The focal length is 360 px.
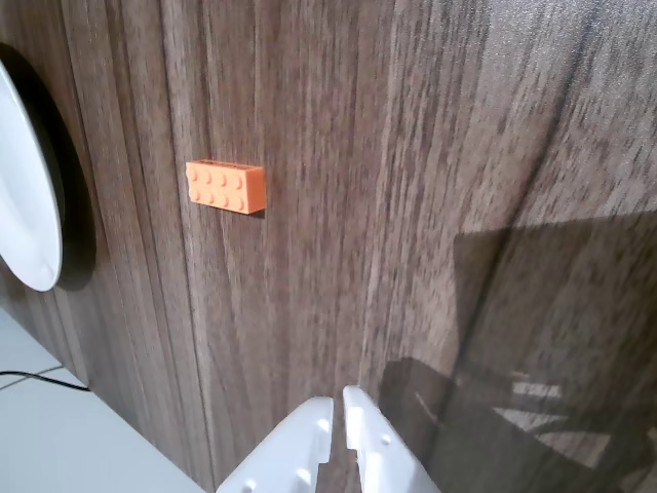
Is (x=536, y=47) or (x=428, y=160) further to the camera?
(x=428, y=160)

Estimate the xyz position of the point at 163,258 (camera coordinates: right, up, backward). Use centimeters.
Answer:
(-8.0, 0.7, -20.9)

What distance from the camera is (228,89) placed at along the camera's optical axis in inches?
5.54

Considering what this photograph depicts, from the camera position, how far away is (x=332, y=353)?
0.502 ft

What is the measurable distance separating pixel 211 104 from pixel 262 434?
174 millimetres

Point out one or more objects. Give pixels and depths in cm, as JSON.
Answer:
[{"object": "brick", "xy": [225, 188], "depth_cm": 14.4}]

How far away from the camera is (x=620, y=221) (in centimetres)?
8.5

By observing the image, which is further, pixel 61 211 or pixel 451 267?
pixel 61 211

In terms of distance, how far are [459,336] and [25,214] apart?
34.8 centimetres

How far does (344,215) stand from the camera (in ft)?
0.421

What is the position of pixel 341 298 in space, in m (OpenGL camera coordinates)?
(0.016, -0.011, -0.141)

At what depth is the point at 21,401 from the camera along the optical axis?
38.5 cm

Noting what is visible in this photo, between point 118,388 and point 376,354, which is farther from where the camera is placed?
point 118,388

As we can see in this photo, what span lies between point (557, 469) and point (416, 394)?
0.047m

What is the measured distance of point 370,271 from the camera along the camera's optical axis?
0.423 ft

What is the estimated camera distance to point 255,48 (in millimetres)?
128

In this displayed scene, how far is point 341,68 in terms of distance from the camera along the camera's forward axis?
11.2 cm

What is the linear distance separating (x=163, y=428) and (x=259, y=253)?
0.693 ft
